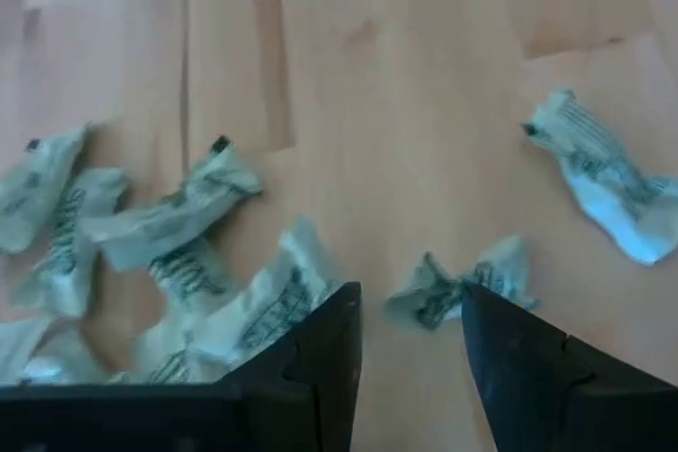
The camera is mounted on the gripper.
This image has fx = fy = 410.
the pale green sachet at 139,234 L/R = left
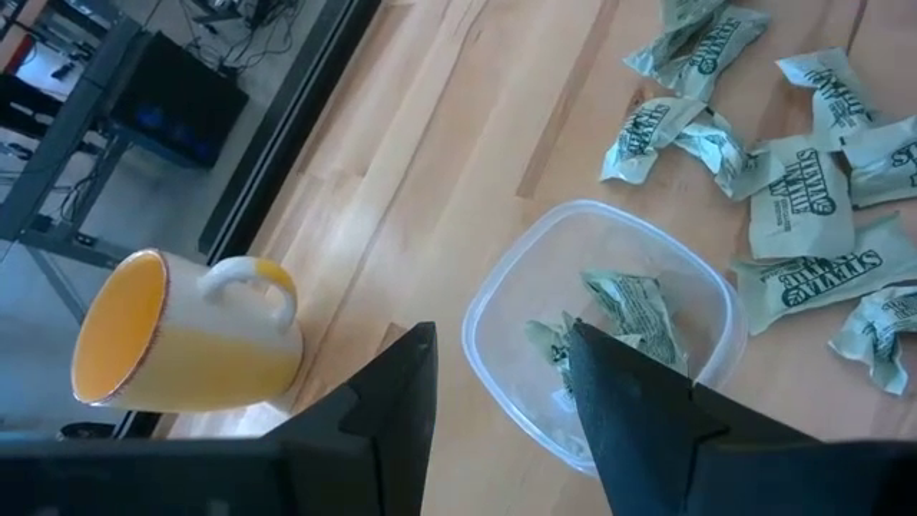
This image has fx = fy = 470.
the pale green paper sachet at 880,149 L/R = right
